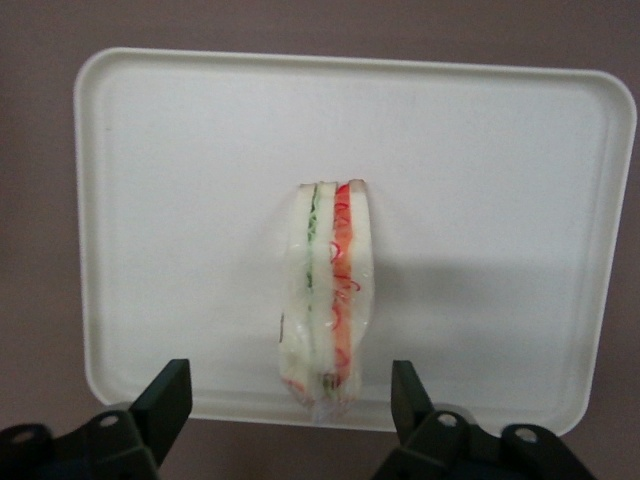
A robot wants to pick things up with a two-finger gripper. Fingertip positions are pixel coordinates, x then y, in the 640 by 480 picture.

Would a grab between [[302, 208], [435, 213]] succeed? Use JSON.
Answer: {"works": false, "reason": "slips"}

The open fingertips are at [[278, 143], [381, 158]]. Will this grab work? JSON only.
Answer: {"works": false, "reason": "misses"}

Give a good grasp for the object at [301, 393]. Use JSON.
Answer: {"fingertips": [[266, 287], [390, 291]]}

